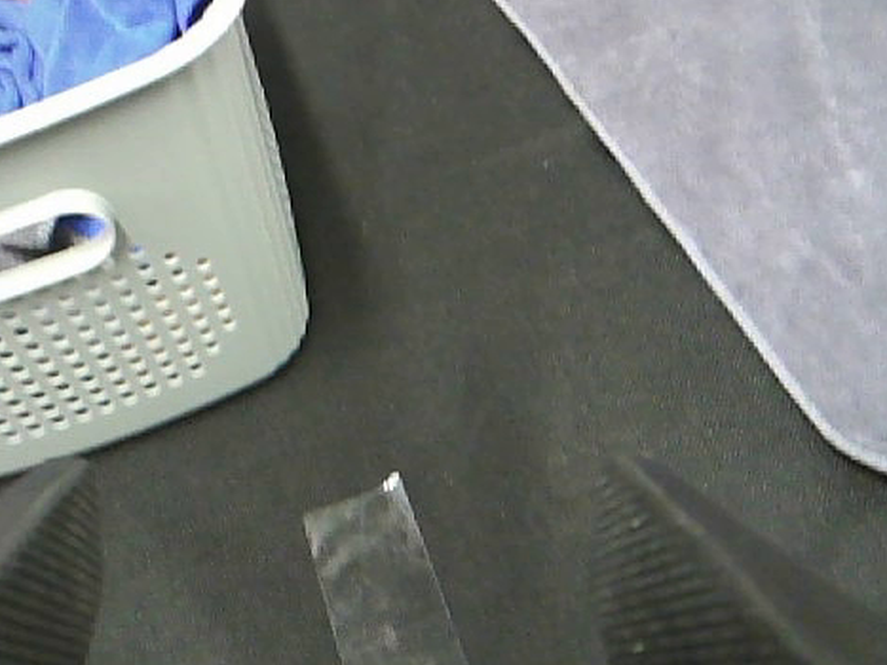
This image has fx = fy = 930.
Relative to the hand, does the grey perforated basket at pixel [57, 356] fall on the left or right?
Left.
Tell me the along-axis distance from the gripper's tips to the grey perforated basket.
23.1 cm.
